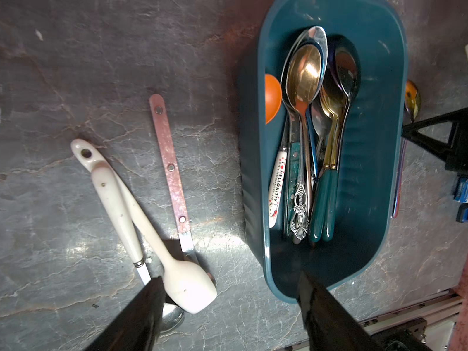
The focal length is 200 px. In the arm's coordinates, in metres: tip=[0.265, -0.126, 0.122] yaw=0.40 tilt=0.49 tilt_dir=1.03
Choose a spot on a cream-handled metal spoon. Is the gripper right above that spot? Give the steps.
Cream-handled metal spoon: at (115, 197)
Where the gripper would land: (188, 209)
Error right in the picture ≈ -0.059 m
Error up in the picture ≈ 0.023 m
Picture right, in the arm's axes = (cos(yaw), sin(yaw)) = (cos(0.40), sin(0.40)) = (0.921, 0.389)
Picture up, in the arm's axes = (-sin(yaw), cos(yaw)) = (-0.389, 0.921)
Move = error right × picture right + error up × picture up = -0.059 × (0.921, 0.389) + 0.023 × (-0.389, 0.921) = (-0.063, -0.002) m
New position = tip + move = (0.265, -0.126) + (-0.063, -0.002) = (0.202, -0.128) m
Distance to move = √((-0.063)² + (-0.002)²) = 0.063 m
Lined up (within 0.02 m)? 0.063 ≥ 0.02, so no
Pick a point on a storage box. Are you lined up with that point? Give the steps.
Storage box: at (379, 151)
Where the gripper would land: (188, 209)
Error right in the picture ≈ 0.200 m
Error up in the picture ≈ 0.049 m
Picture right, in the arm's axes = (cos(yaw), sin(yaw)) = (cos(0.40), sin(0.40)) = (0.921, 0.389)
Picture up, in the arm's axes = (-sin(yaw), cos(yaw)) = (-0.389, 0.921)
Move = error right × picture right + error up × picture up = 0.200 × (0.921, 0.389) + 0.049 × (-0.389, 0.921) = (0.165, 0.123) m
New position = tip + move = (0.265, -0.126) + (0.165, 0.123) = (0.430, -0.003) m
Distance to move = √(0.165² + 0.123²) = 0.206 m
Lined up (within 0.02 m)? 0.206 ≥ 0.02, so no
